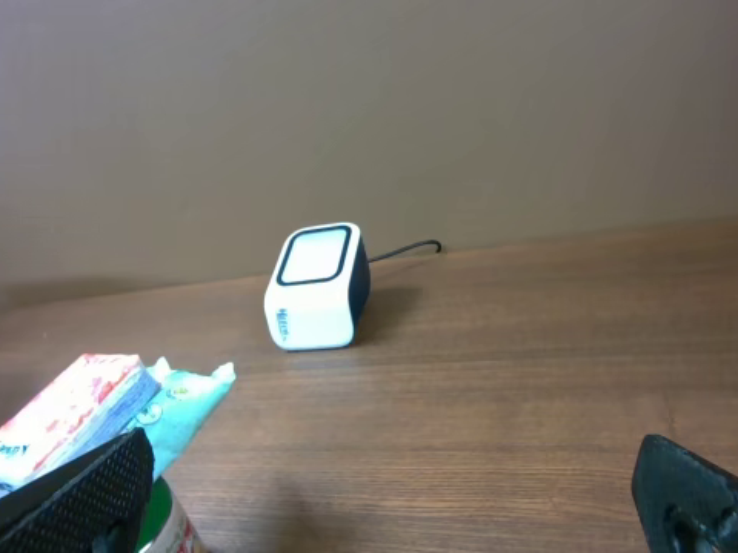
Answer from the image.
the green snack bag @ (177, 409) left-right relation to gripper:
left
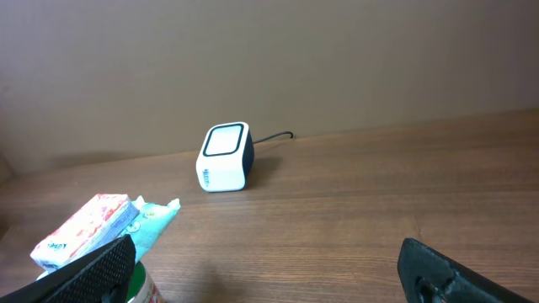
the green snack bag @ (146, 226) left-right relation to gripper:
left
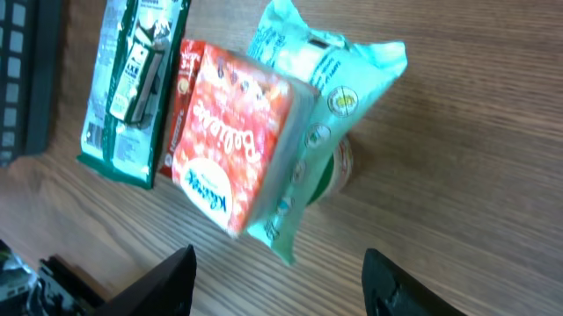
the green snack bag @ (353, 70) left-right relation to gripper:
right
